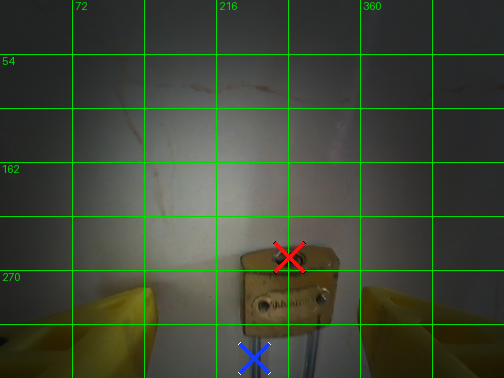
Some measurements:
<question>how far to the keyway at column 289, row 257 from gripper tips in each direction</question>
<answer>1.0 cm right, 1.1 cm up and 0.8 cm forward</answer>
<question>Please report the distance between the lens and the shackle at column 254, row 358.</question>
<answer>11.2 cm</answer>
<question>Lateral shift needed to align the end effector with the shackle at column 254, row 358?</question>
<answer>0.1 cm left</answer>
